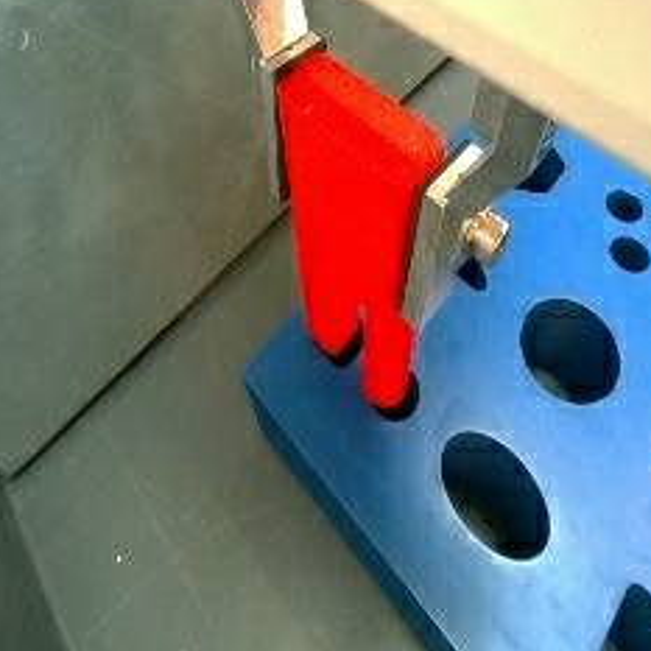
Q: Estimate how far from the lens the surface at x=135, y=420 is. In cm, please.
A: 25.8 cm
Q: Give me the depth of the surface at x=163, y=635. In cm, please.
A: 20.7 cm
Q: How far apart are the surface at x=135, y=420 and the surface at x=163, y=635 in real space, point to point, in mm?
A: 92 mm
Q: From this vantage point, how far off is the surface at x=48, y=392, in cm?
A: 24.8 cm
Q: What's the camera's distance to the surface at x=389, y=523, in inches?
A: 6.8 in
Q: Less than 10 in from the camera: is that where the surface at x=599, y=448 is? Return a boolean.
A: true
